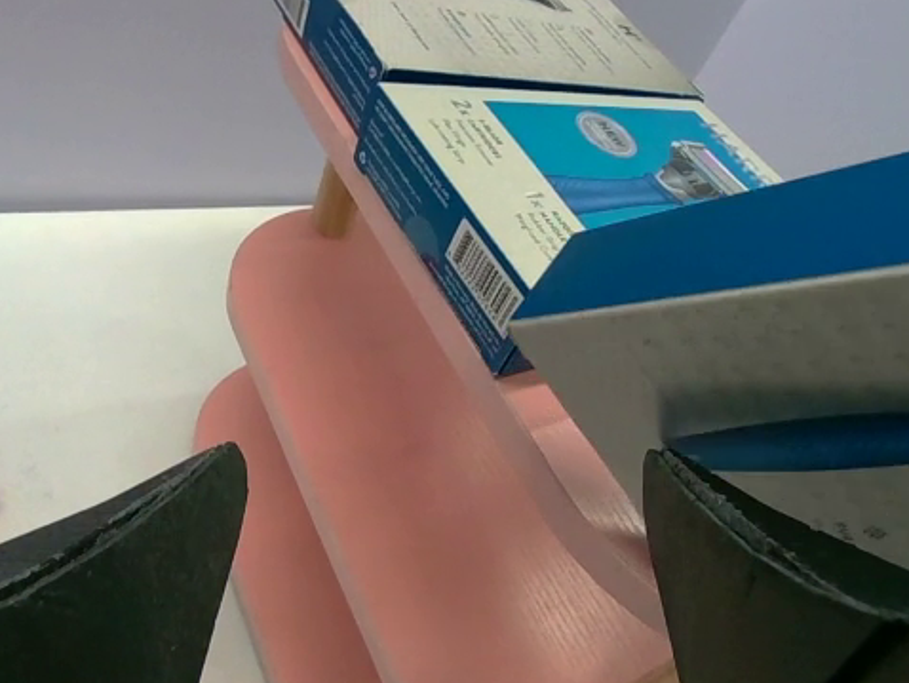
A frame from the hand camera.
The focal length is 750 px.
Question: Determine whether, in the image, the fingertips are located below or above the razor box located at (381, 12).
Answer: below

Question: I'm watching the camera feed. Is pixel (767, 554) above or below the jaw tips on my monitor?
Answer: below

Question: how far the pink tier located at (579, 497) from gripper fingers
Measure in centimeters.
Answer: 8.6

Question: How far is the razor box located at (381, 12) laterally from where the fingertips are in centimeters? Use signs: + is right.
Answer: -3.5

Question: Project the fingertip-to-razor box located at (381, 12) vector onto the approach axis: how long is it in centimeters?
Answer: 22.2

